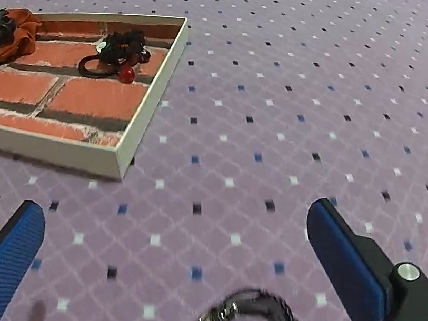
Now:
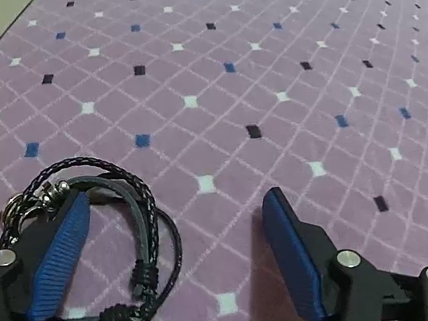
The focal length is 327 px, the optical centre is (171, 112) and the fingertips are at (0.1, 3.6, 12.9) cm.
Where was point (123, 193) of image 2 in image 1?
[275, 311]
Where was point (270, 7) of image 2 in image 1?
[359, 132]
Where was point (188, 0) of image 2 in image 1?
[295, 126]
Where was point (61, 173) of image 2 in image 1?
[232, 299]
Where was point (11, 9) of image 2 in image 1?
[144, 125]
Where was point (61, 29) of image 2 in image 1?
[193, 152]
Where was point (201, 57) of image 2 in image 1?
[313, 192]
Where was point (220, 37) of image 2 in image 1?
[324, 168]
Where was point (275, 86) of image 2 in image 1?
[364, 216]
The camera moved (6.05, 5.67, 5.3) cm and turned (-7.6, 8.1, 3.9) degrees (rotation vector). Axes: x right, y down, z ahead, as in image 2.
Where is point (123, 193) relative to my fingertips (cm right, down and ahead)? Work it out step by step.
Match in image 1: (275, 311)
Lens distortion: too large to triangulate
Estimated depth ~ 11.9 cm
Right of the camera = (x - centre x) * depth / focal length = (123 - 171) * 11.9 / 327 = -1.7 cm
Down from the camera = (y - centre y) * depth / focal length = (193 - 112) * 11.9 / 327 = 2.9 cm
From the fingertips = (right, down, depth) - fingertips = (-1.7, 2.9, 11.9) - (0.1, 3.6, 12.9) = (-1.8, -0.7, -1.0) cm
Between the fingers? yes
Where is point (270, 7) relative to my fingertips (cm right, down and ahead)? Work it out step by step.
Match in image 1: (359, 132)
Lens distortion: too large to triangulate
Estimated depth ~ 24.8 cm
Right of the camera ~ 8.1 cm
Down from the camera ~ -8.6 cm
From the fingertips = (right, down, depth) - fingertips = (8.1, -8.6, 24.8) - (0.1, 3.6, 12.9) = (8.0, -12.2, 11.9) cm
Between the fingers? no
